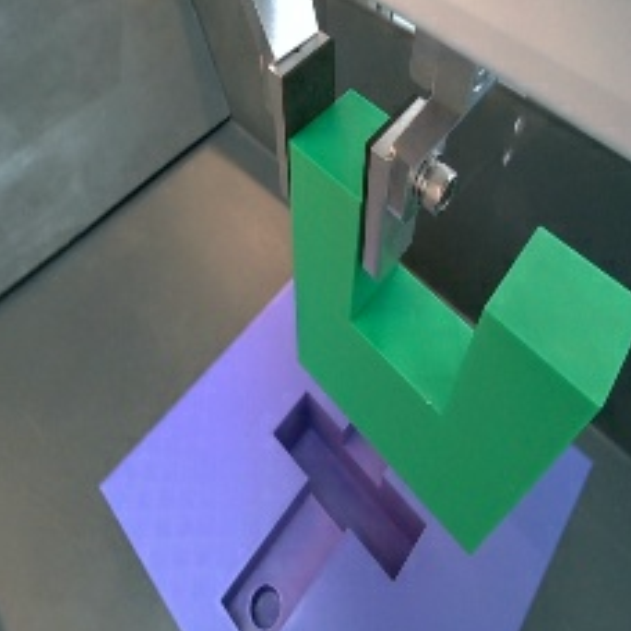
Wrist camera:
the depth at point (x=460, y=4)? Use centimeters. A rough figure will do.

Looks like 7 centimeters.

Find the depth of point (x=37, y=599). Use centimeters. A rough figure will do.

Approximately 30 centimeters.

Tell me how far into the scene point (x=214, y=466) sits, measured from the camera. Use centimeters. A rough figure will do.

The camera is 29 centimeters from point (x=214, y=466).

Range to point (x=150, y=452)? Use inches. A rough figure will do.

Its depth is about 12 inches.

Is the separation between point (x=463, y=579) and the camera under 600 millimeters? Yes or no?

Yes.

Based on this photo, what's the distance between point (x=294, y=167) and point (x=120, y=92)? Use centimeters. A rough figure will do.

Around 42 centimeters.

